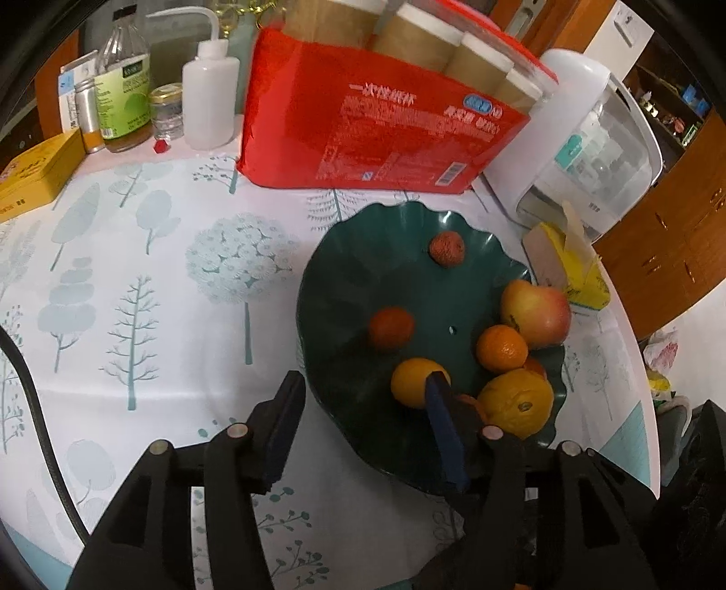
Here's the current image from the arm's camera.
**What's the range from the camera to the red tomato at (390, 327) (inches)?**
I'd say 6.7 inches.

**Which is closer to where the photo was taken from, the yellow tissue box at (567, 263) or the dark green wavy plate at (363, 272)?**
The dark green wavy plate is closer to the camera.

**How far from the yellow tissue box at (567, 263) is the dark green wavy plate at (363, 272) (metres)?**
My estimate is 0.245 metres.

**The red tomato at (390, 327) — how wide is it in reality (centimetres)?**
Best guess: 3.0 centimetres.

